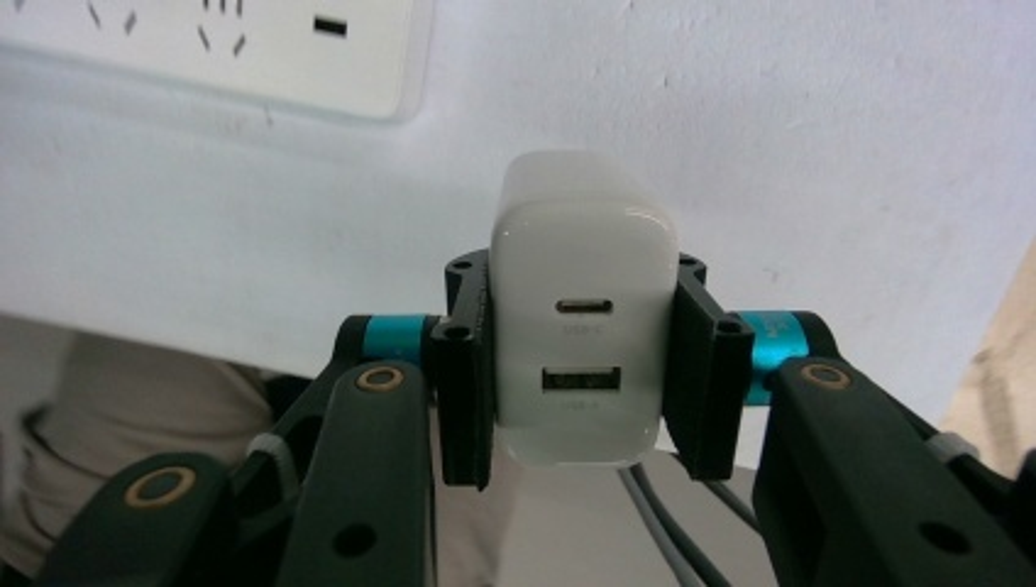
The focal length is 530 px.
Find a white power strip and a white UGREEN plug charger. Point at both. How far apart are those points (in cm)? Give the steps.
White power strip: at (318, 55), depth ≈ 19.6 cm
White UGREEN plug charger: at (585, 250), depth ≈ 9.0 cm
Offset across the image ≈ 11.8 cm
Depth offset = 19.6 - 9.0 = 10.6 cm
Distance = √(offset across the image² + depth offset²) = √(11.8² + 10.6²) = 15.9 cm
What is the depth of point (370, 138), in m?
0.232
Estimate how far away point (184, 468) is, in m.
0.057
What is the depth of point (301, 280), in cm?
25.4
